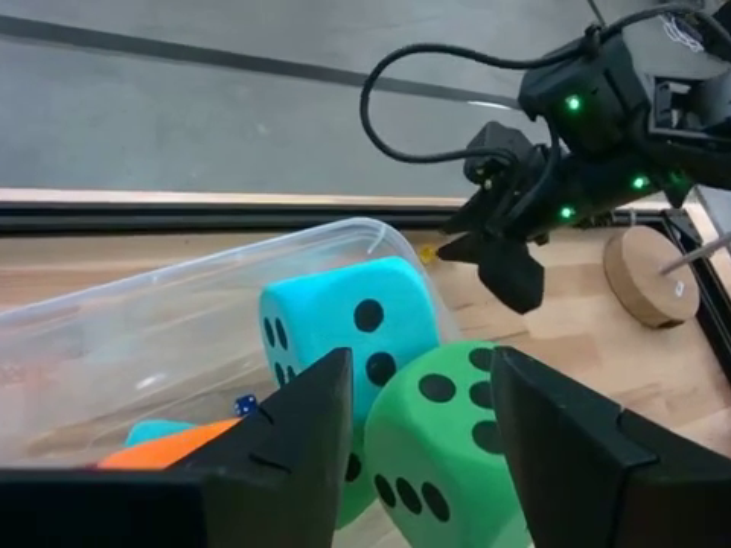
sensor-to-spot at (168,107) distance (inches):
59.4
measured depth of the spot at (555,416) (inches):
2.9
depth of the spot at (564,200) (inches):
15.4
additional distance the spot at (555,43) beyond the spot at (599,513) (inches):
110.0
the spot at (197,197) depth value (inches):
17.0
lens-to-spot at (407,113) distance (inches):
78.9
